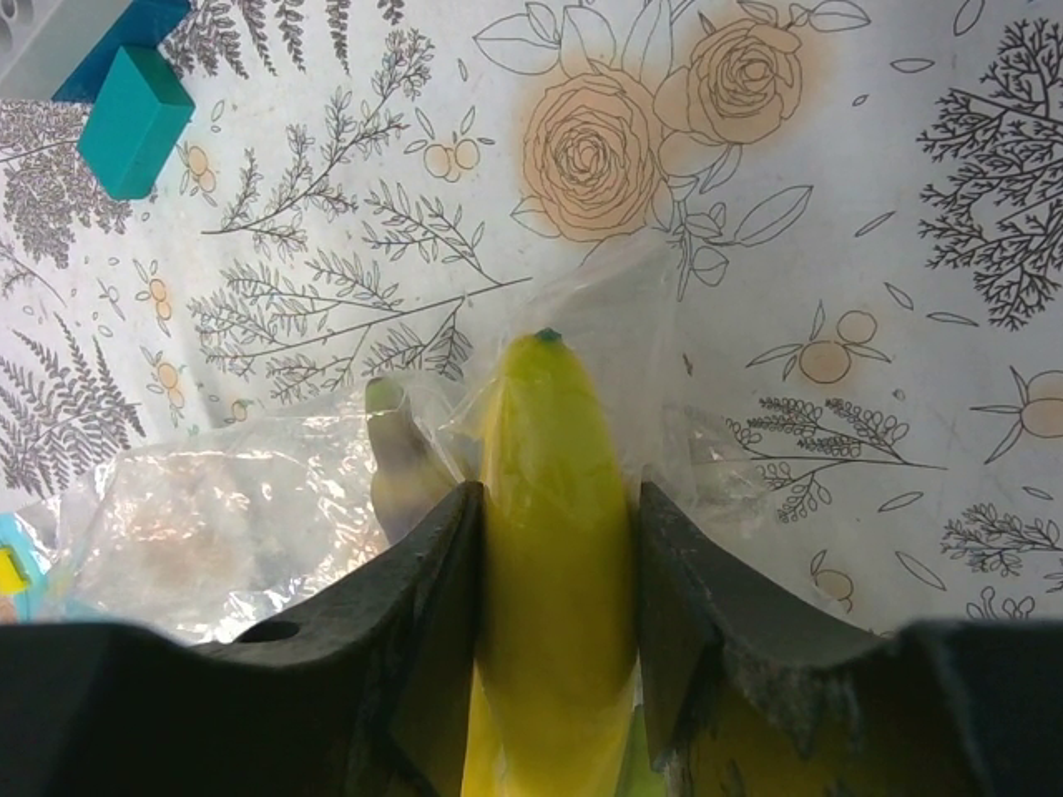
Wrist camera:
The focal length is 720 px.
Prompt: Judging by the image, how wide do you think the teal block at 142,112 is? No need to be exact.
Response: Looks like 1 in.

Prompt: Compare the depth of the teal block at 142,112 and the banana at 557,648; which is closer to the camera?
Response: Should be the banana.

